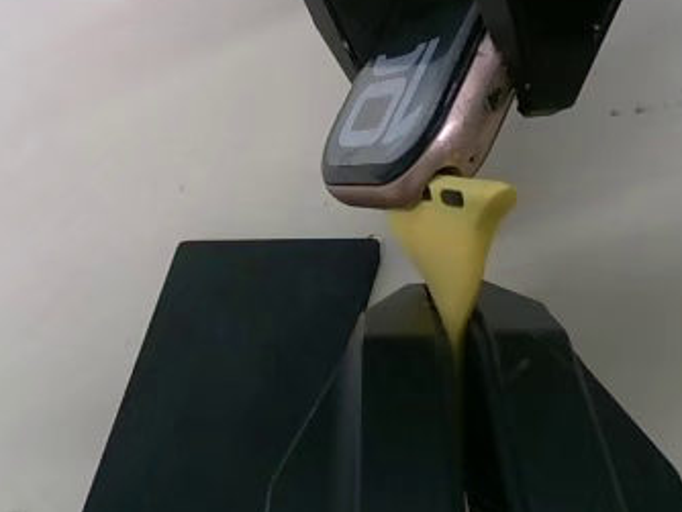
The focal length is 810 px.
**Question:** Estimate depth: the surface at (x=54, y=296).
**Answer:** The surface at (x=54, y=296) has a depth from the camera of 236 mm.

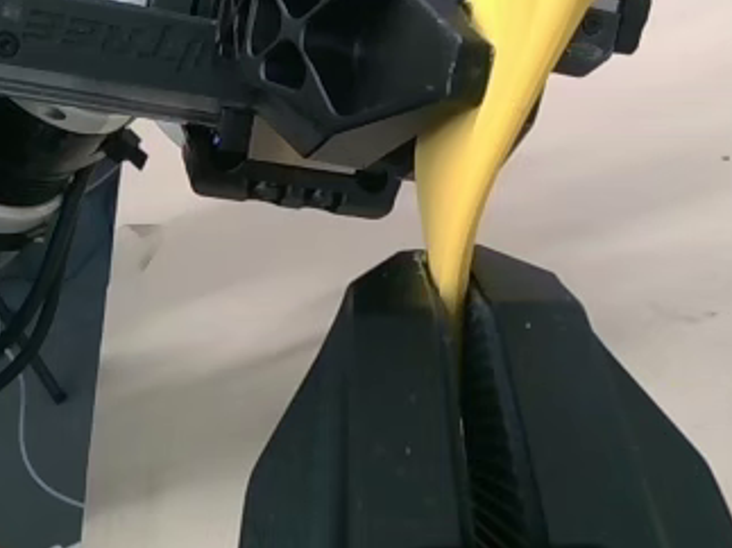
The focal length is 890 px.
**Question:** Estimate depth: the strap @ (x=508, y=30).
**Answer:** The strap @ (x=508, y=30) has a depth from the camera of 85 mm.

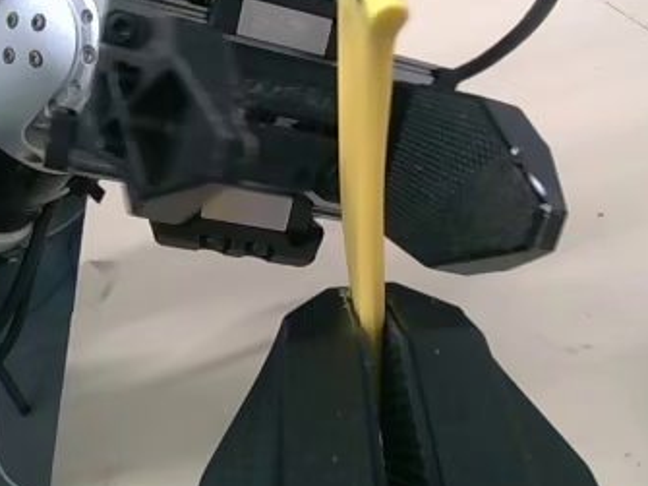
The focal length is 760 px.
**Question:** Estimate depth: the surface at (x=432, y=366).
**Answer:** The surface at (x=432, y=366) has a depth from the camera of 75 mm.

